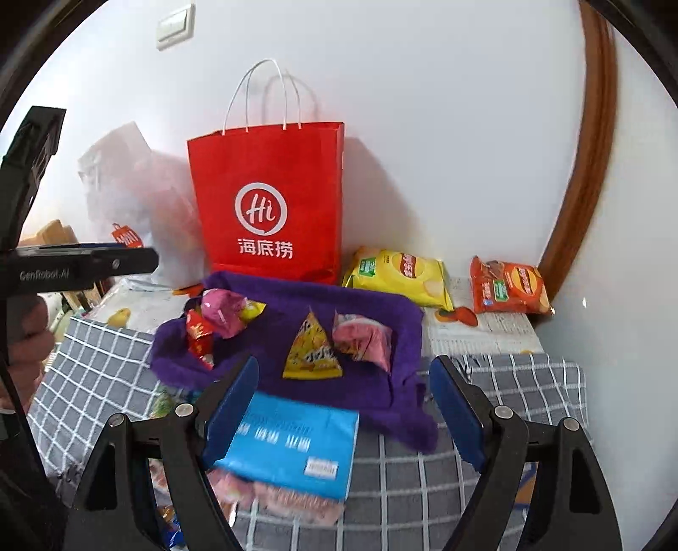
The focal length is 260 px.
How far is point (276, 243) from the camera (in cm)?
38.3
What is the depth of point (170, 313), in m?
0.382
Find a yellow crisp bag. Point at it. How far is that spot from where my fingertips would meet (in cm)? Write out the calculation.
Where the fingertips would meet: pixel (346, 360), depth ≈ 12.9 cm
Yellow crisp bag: pixel (398, 276), depth ≈ 43.1 cm
Forward = object depth - fingertip depth = 43.1 - 12.9 = 30.2 cm
Right of the fingertips ≈ 9.0 cm
Down from the fingertips ≈ -5.7 cm
Total distance = sqrt(forward^2 + right^2 + down^2) = sqrt(30.2^2 + 9.0^2 + (-5.7)^2) = 32.0 cm
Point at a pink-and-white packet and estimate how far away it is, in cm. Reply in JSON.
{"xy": [365, 339], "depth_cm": 31.1}
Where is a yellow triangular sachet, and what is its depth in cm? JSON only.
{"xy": [312, 350], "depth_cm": 30.5}
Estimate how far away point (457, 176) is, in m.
0.395
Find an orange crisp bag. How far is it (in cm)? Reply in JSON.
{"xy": [509, 288], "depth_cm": 42.7}
